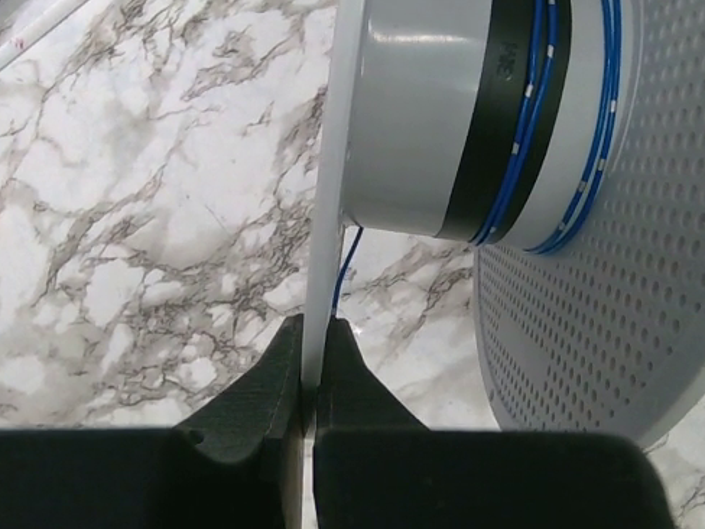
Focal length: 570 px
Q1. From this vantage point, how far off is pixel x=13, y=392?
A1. 0.448 metres.

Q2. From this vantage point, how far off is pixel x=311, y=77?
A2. 0.413 metres.

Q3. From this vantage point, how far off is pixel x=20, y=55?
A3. 0.465 metres.

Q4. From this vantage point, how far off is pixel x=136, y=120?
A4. 0.440 metres.

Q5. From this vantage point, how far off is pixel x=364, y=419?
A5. 0.081 metres.

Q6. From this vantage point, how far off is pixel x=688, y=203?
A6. 0.104 metres.

